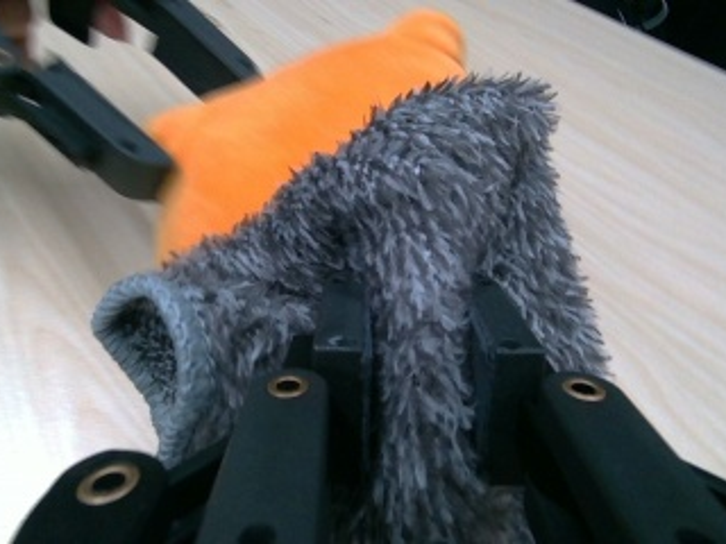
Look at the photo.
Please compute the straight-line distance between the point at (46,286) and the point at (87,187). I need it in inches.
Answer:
2.5 in.
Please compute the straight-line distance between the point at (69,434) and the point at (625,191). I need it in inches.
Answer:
12.2 in.
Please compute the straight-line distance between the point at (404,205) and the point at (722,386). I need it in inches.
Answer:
8.2 in.
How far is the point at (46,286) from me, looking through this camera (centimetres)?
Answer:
20.8 cm.
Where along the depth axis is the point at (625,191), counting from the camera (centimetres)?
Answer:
29.9 cm.
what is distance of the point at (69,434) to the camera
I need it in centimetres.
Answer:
17.1 cm.
